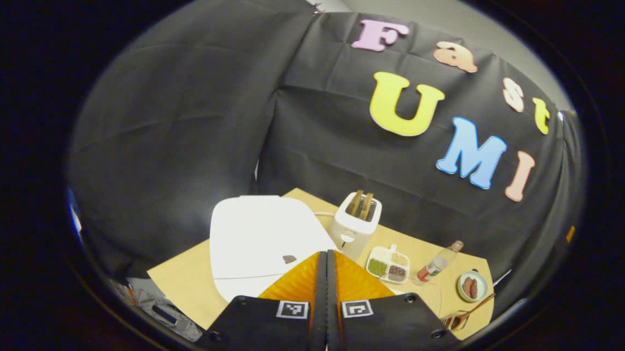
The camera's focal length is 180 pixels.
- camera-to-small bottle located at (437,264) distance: 36.7 cm
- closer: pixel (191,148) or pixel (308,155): pixel (191,148)
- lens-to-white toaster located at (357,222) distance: 49.6 cm
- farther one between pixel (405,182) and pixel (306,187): pixel (306,187)
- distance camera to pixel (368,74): 68.6 cm
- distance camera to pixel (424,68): 55.9 cm
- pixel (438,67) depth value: 51.9 cm
